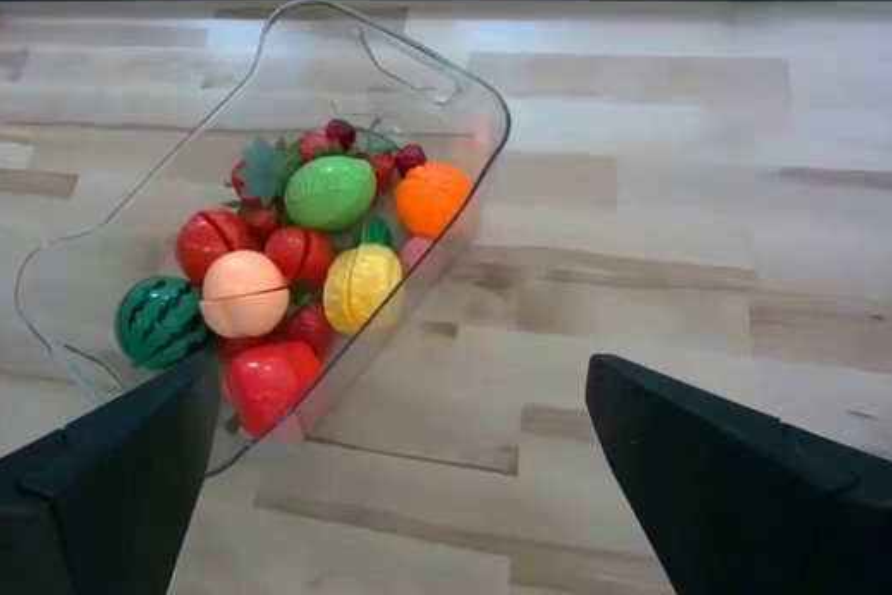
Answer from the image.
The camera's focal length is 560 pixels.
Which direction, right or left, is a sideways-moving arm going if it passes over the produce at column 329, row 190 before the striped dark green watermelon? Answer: Left
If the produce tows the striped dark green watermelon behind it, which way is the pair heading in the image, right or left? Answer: Right
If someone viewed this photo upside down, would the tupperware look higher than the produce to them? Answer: No
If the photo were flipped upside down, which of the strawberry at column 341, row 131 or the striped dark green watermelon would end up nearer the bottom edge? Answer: The strawberry
